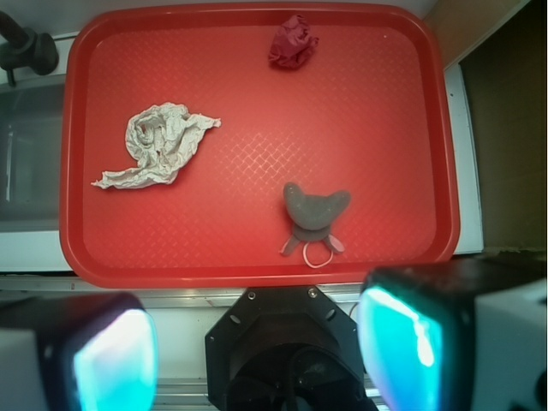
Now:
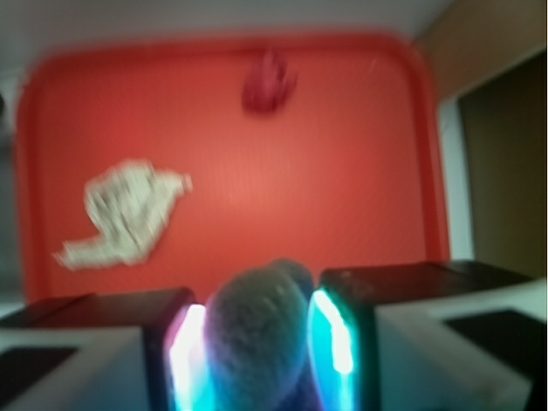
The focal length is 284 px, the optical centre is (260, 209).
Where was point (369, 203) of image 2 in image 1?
[380, 153]
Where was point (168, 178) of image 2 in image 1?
[200, 117]
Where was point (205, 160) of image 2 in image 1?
[234, 105]
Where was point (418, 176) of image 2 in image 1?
[425, 133]
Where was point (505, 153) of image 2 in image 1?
[504, 109]
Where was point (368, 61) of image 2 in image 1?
[380, 32]
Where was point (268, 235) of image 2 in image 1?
[286, 175]
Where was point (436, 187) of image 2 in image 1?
[442, 141]
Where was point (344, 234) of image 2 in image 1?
[357, 179]
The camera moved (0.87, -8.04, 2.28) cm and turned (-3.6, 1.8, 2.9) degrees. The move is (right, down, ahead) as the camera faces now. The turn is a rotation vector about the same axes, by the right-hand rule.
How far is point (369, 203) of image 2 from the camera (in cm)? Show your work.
In image 1: (380, 153)
Lens distortion: small
With the camera's turn undone = (380, 153) rotated by (3.6, -1.8, -2.9) degrees = (368, 129)
Shift in y = 129 - 203 = -74 px
Pixels from centre = 129 - 209 = -80 px
Depth = (focal length · move down - pixels from centre · move ahead) / shift = (284 · (-8.04) - (-80) · 2.28) / (-74) = (-2283.36 - (-182.4)) / (-74) = -2100.96 / (-74) = 28.4 cm
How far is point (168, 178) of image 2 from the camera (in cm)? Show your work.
In image 1: (200, 117)
Lens distortion: small
With the camera's turn undone = (200, 117) rotated by (3.6, -1.8, -2.9) degrees = (184, 100)
Shift in y = 100 - 178 = -78 px
Pixels from centre = 100 - 209 = -109 px
Depth = (focal length · move down - pixels from centre · move ahead) / shift = (284 · (-8.04) - (-109) · 2.28) / (-78) = (-2283.36 - (-248.52)) / (-78) = -2034.84 / (-78) = 26.1 cm
